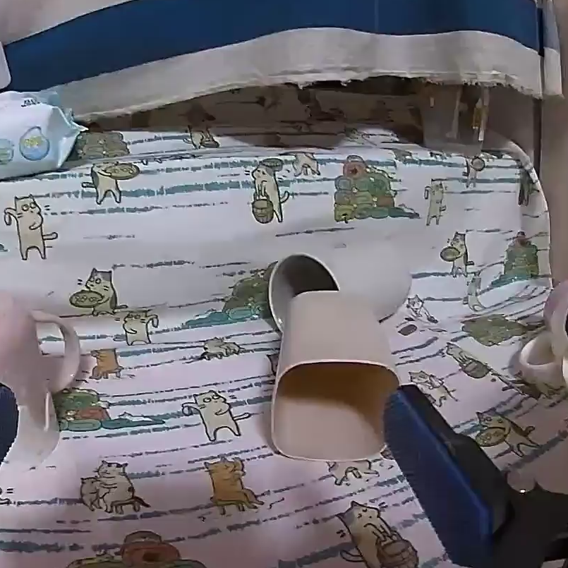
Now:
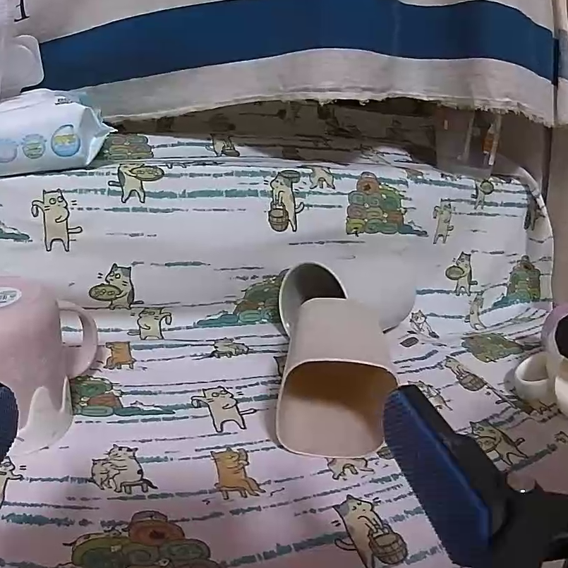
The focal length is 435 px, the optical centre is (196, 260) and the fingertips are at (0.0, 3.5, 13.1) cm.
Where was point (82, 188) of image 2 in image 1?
[55, 192]
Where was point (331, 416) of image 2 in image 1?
[330, 416]
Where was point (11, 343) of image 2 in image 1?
out of view
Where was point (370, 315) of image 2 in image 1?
[364, 306]
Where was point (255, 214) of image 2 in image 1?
[237, 206]
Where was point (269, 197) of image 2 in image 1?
[252, 188]
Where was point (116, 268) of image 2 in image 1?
[96, 273]
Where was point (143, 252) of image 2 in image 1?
[123, 255]
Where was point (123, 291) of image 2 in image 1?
[105, 296]
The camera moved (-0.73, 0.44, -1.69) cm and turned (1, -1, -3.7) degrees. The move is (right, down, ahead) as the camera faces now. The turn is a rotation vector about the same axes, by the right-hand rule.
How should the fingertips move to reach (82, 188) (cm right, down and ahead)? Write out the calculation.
Match in image 1: (55, 192)
Lens distortion: too large to triangulate
Depth by eye ≈ 34.3 cm
Right of the camera ≈ -9.4 cm
Down from the camera ≈ -5.9 cm
Offset = (right, down, depth) - fingertips = (-9.4, -5.9, 34.3) - (0.0, 3.5, 13.1) = (-9.4, -9.4, 21.2) cm
Is that point where the fingertips would close? no
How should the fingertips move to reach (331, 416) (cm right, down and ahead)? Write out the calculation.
Match in image 1: (330, 416)
Lens distortion: noticeable, but triangulation still works here
Without the rotation = (330, 416) rotated by (-1, 1, 3.7) degrees = (329, 434)
Disparity in y = 434 - 416 = 18 px
Pixels from centre = 434 - 260 = 174 px
Depth = (focal length * move down - pixels from centre * move ahead) / disparity = (435 * 0.44 - 174 * (-1.69)) / 18 = (191.4 - (-294.06)) / 18 = 485.46 / 18 = 27.0 cm
Right of the camera ≈ 9.1 cm
Down from the camera ≈ 10.4 cm
Offset = (right, down, depth) - fingertips = (9.1, 10.4, 27.0) - (0.0, 3.5, 13.1) = (9.1, 6.9, 13.9) cm
Is that point where the fingertips would close? no
